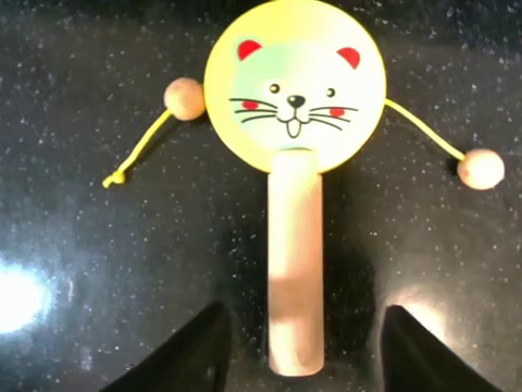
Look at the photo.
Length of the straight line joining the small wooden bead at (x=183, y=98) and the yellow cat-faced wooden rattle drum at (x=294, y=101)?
1.2 in
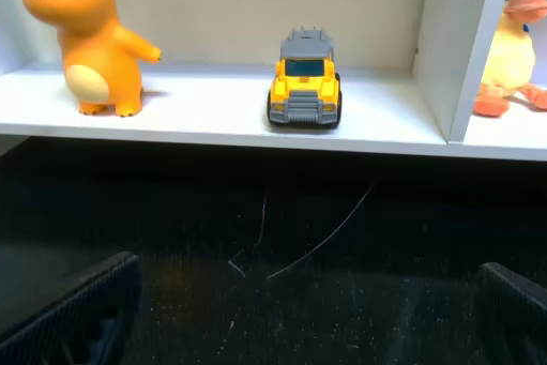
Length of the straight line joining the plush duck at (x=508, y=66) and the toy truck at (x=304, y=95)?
7.9 in
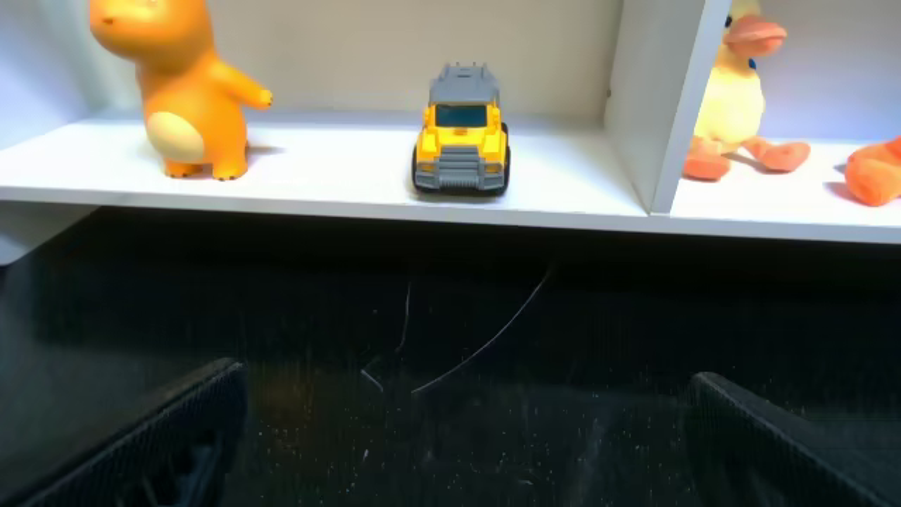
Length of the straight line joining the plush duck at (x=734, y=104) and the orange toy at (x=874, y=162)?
3.4 in
